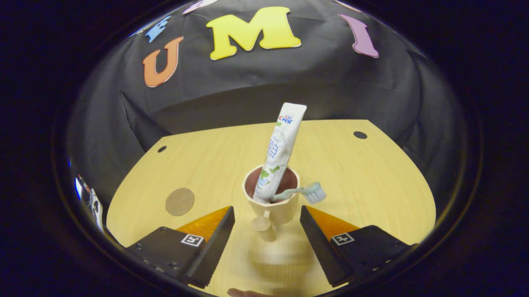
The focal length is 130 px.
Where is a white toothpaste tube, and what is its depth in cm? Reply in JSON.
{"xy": [292, 110], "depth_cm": 13.9}
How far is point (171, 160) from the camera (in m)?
0.399
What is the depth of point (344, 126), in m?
0.434
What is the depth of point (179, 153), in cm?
42.8
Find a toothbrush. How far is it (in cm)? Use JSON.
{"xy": [313, 192], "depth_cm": 8.2}
